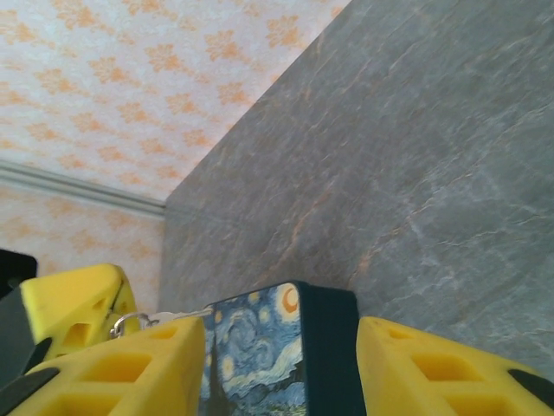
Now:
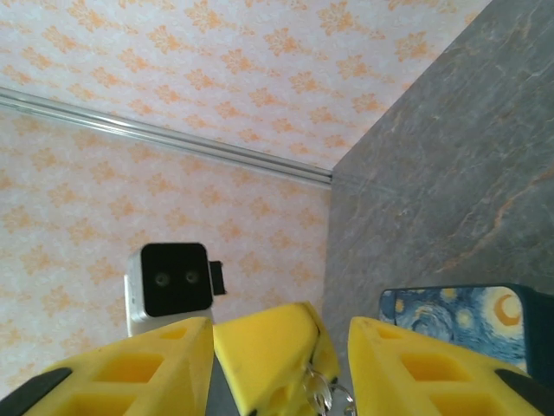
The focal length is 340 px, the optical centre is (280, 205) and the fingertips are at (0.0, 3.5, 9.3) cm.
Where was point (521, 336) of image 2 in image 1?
[298, 318]
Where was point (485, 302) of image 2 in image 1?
[276, 298]
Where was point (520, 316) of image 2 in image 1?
[298, 303]
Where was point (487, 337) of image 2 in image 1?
[278, 325]
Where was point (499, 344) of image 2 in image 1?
[285, 328]
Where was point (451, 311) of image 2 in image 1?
[255, 311]
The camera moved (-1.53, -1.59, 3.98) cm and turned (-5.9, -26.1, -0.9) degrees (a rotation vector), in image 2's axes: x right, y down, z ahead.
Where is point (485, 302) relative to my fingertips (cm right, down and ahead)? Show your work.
Match in image 1: (276, 298)
Lens distortion: too large to triangulate
Depth by eye ≈ 23.8 cm
Right of the camera ≈ 14.5 cm
Down from the camera ≈ 6.9 cm
From the fingertips = (right, down, depth) - fingertips = (14.5, 6.9, 23.8) - (0.0, 3.5, 9.3) = (14.5, 3.4, 14.5) cm
Would the fingertips close on that exact spot? no
